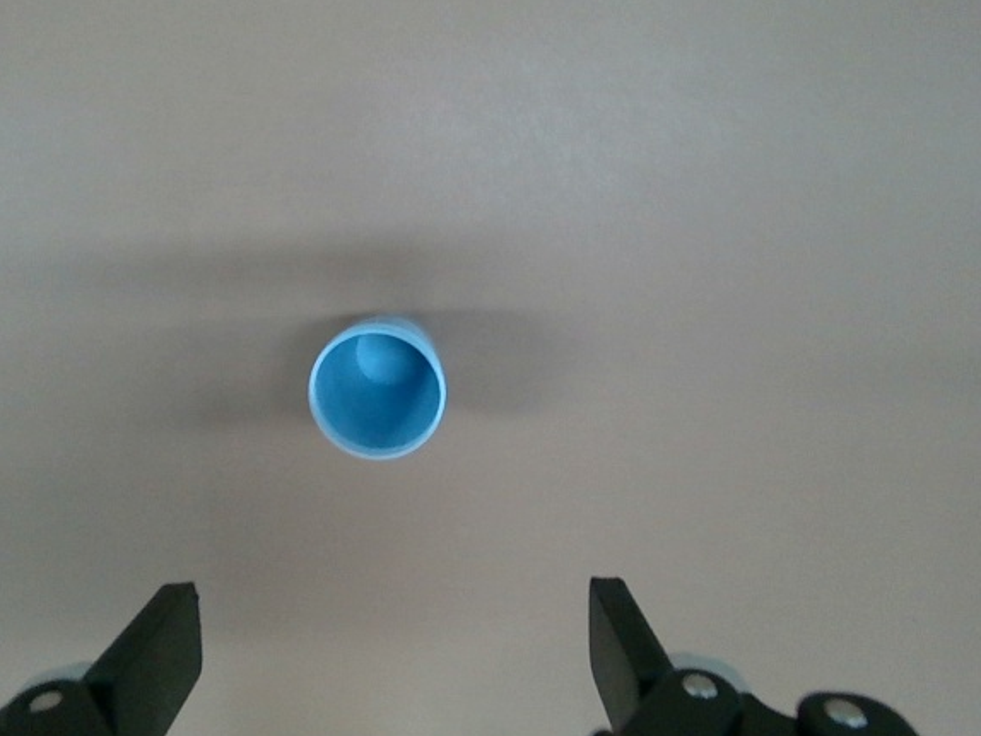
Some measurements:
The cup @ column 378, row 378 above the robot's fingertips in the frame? Yes.
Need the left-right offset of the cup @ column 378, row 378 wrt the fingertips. Left by 2.9 centimetres.
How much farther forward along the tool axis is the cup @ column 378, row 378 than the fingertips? About 31.2 centimetres.
